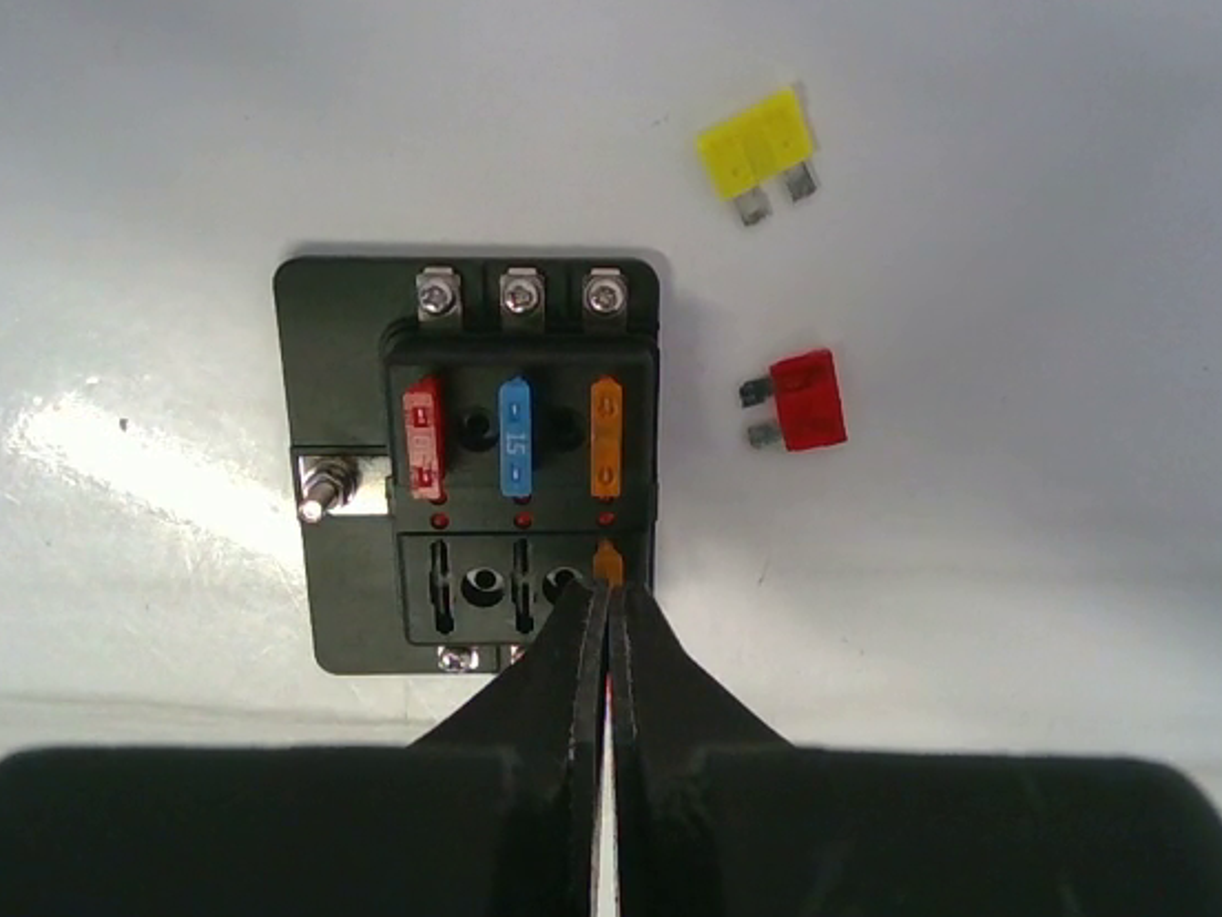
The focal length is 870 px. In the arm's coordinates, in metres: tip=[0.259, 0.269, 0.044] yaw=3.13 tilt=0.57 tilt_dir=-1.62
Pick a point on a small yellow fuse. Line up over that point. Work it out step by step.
Small yellow fuse: at (767, 140)
Going straight down, the gripper lands at: (592, 574)
Offset right in the image ~ 0.031 m
Offset up in the image ~ 0.075 m
Image right, in the arm's axes = (cos(yaw), sin(yaw)) = (cos(3.13), sin(3.13)) = (-1.000, 0.012)
Image up, in the arm's axes = (-sin(yaw), cos(yaw)) = (-0.012, -1.000)
Move = offset right * image right + offset up * image up = 0.031 * (-1.000, 0.012) + 0.075 * (-0.012, -1.000) = (-0.032, -0.075) m
Target = tip + move = (0.259, 0.269) + (-0.032, -0.075) = (0.227, 0.194) m
Distance to move = sqrt((-0.032)**2 + (-0.075)**2) = 0.082 m
Lined up already (within 0.02 m)? 0.082 >= 0.02, so no
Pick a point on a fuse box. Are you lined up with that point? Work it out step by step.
Fuse box: at (472, 395)
Going straight down, the gripper lands at: (592, 574)
Offset right in the image ~ -0.020 m
Offset up in the image ~ 0.033 m
Image right, in the arm's axes = (cos(yaw), sin(yaw)) = (cos(3.13), sin(3.13)) = (-1.000, 0.012)
Image up, in the arm's axes = (-sin(yaw), cos(yaw)) = (-0.012, -1.000)
Move = offset right * image right + offset up * image up = -0.020 * (-1.000, 0.012) + 0.033 * (-0.012, -1.000) = (0.020, -0.033) m
Target = tip + move = (0.259, 0.269) + (0.020, -0.033) = (0.279, 0.236) m
Distance to move = sqrt(0.020**2 + (-0.033)**2) = 0.039 m
Lined up (within 0.02 m)? 0.039 >= 0.02, so no
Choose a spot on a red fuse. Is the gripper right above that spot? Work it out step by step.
Red fuse: at (423, 417)
Going straight down, the gripper lands at: (592, 574)
Offset right in the image ~ -0.027 m
Offset up in the image ~ 0.031 m
Image right, in the arm's axes = (cos(yaw), sin(yaw)) = (cos(3.13), sin(3.13)) = (-1.000, 0.012)
Image up, in the arm's axes = (-sin(yaw), cos(yaw)) = (-0.012, -1.000)
Move = offset right * image right + offset up * image up = -0.027 * (-1.000, 0.012) + 0.031 * (-0.012, -1.000) = (0.027, -0.031) m
Target = tip + move = (0.259, 0.269) + (0.027, -0.031) = (0.286, 0.238) m
Distance to move = sqrt(0.027**2 + (-0.031)**2) = 0.041 m
Lined up (within 0.02 m)? 0.041 >= 0.02, so no
